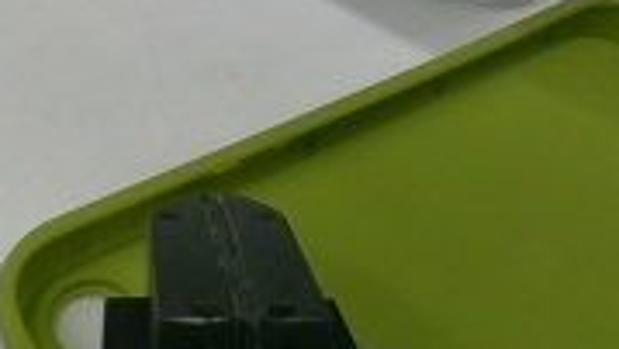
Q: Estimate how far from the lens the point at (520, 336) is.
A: 13.9 cm.
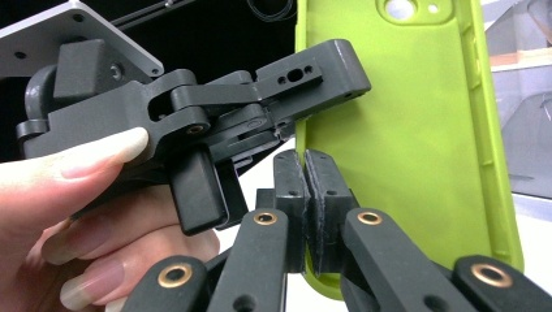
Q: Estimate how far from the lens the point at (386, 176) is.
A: 12.3 cm.
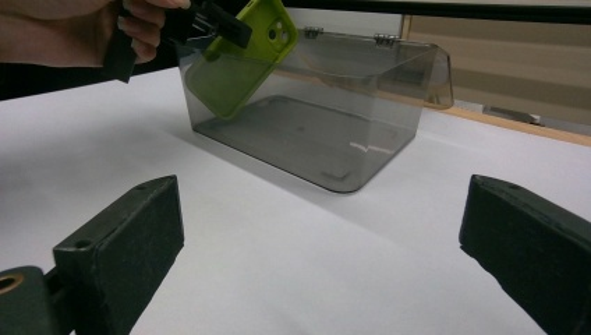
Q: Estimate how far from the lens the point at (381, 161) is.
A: 27.8 cm.
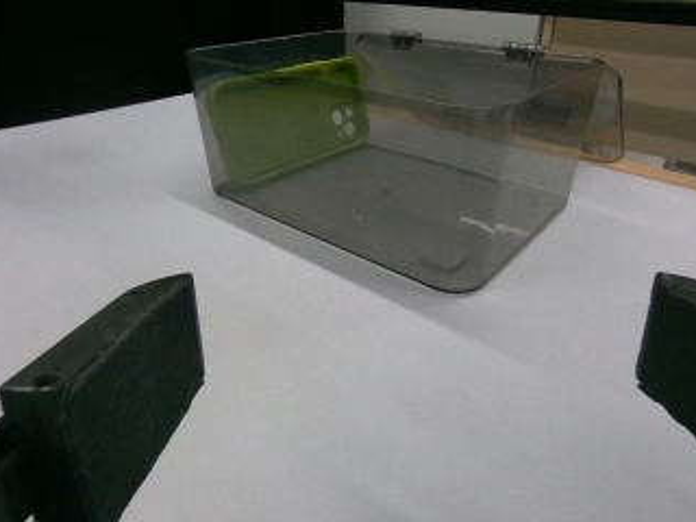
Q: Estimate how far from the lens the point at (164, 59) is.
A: 131.1 cm.
